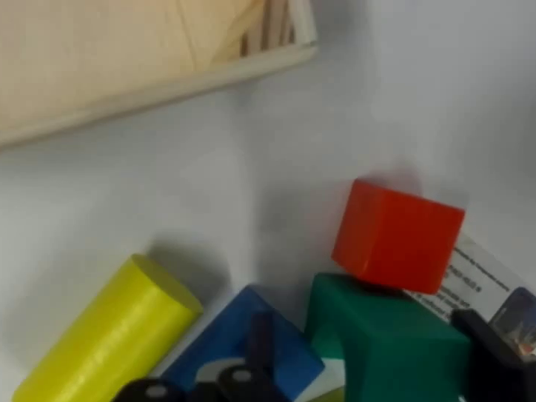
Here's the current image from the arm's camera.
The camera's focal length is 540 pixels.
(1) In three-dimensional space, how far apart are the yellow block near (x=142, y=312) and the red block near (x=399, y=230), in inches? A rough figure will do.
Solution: 3 in
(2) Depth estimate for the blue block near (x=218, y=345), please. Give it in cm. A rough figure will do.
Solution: 17 cm
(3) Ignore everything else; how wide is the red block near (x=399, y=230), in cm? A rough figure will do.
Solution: 4 cm
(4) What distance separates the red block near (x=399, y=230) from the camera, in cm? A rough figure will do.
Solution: 17 cm
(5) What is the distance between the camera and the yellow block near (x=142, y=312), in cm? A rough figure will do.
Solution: 16 cm
